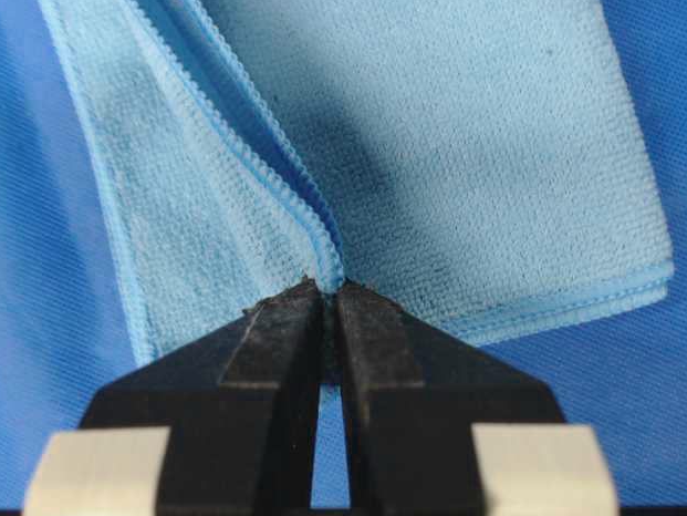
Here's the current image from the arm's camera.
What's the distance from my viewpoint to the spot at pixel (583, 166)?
~18.2cm
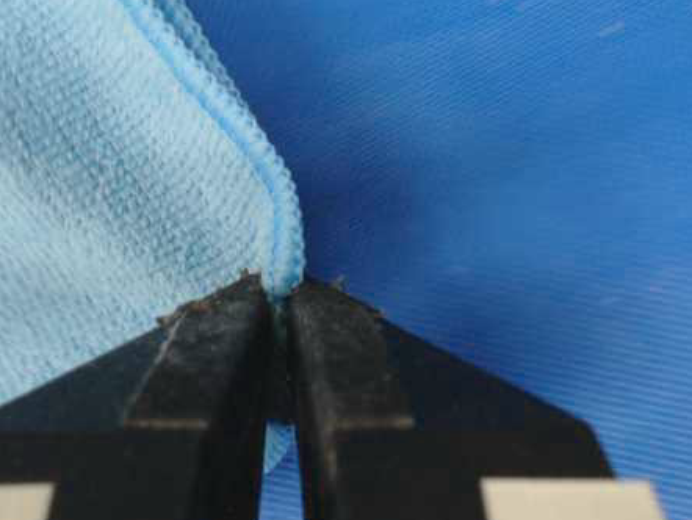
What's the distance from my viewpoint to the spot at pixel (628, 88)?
~18.5cm
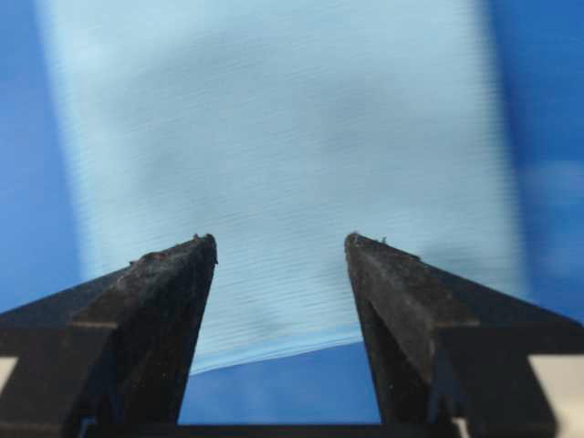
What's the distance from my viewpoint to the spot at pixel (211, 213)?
~21.3cm
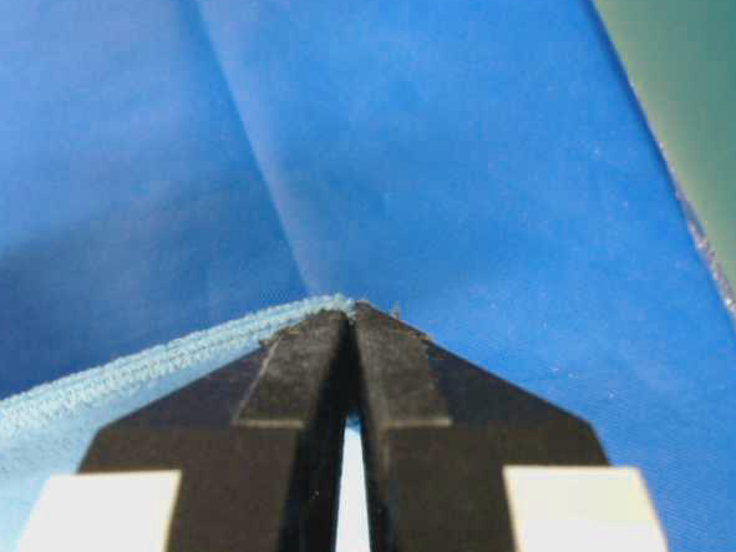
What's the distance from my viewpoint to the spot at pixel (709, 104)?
~33.4cm
